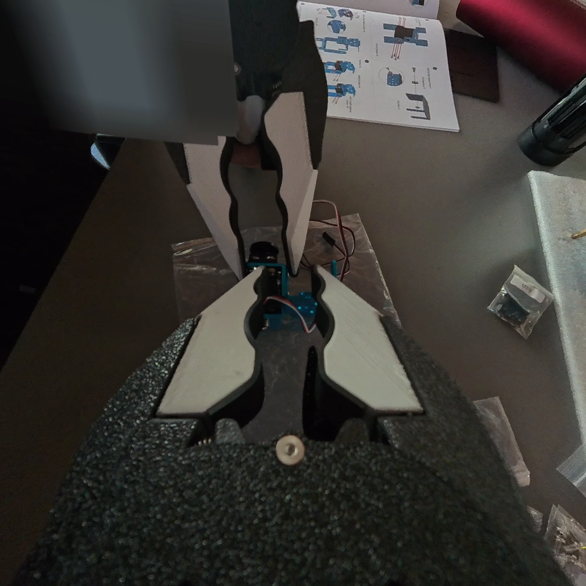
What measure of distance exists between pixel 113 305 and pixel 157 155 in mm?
155

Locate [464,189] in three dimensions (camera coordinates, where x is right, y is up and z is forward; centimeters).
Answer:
(18.4, 11.1, 26.3)

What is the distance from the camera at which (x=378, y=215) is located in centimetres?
24.4

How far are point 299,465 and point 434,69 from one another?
1.503 feet

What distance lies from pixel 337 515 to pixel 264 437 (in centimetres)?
14.9

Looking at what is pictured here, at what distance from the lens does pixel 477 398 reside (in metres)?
0.195

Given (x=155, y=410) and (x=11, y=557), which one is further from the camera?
(x=11, y=557)

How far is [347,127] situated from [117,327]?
303 millimetres

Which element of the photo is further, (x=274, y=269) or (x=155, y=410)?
(x=274, y=269)

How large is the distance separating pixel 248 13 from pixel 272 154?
0.063m

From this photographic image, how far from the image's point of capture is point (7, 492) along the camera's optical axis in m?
0.153

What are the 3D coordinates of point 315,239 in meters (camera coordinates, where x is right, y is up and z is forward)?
(0.021, 0.049, 0.228)

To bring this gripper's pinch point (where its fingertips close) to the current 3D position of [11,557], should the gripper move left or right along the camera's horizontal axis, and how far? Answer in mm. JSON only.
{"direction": "left", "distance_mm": 164}

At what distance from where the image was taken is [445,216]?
0.820ft

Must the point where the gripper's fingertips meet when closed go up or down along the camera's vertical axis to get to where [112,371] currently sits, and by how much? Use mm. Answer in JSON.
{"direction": "down", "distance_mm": 73}

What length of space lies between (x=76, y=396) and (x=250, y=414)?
0.174 meters

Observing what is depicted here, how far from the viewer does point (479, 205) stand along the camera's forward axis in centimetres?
25.8

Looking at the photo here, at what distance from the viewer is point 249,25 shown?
125 mm

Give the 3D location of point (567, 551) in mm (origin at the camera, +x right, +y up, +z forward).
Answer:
(182, -171, 163)

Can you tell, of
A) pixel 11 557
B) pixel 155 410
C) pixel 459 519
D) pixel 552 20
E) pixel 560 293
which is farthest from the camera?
pixel 552 20

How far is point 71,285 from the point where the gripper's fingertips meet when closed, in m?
0.182

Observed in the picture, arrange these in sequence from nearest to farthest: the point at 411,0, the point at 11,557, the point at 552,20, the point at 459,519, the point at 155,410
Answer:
the point at 459,519 → the point at 155,410 → the point at 11,557 → the point at 552,20 → the point at 411,0

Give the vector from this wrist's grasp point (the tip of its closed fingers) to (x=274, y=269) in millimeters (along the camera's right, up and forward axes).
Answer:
(-11, 0, 2)

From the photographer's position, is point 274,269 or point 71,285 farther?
point 71,285

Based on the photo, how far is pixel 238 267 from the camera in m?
0.153

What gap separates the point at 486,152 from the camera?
0.283m

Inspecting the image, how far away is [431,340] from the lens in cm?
20.7
